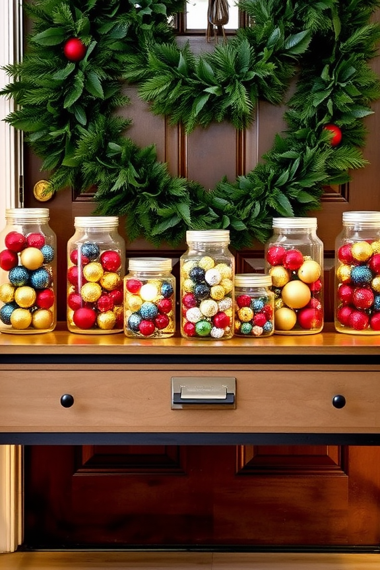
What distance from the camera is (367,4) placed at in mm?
2856

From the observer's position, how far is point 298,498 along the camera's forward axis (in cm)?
301

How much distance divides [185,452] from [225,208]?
0.80m

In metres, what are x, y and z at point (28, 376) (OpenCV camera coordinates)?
(-0.42, 0.24, 2.45)

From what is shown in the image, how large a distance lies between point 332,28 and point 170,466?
1.46 m

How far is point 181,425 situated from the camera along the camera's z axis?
96.5 inches

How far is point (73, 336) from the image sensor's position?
8.44 feet

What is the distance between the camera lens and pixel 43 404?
2458 millimetres

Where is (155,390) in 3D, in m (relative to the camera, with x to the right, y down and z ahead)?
(-0.09, 0.28, 2.44)

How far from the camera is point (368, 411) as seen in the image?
2.44m

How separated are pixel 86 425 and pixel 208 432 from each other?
0.32m

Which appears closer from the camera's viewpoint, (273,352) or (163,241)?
(273,352)

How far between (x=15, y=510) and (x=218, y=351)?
102 cm

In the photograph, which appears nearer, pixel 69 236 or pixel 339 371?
pixel 339 371

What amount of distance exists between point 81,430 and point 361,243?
0.91 m

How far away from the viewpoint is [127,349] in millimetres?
2405

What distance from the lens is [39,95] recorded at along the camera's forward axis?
9.14ft

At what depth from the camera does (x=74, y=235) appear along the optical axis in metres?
2.70

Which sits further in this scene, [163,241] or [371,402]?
[163,241]

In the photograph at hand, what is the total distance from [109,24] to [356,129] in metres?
0.81

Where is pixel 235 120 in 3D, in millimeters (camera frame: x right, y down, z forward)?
(139, -507, 2875)
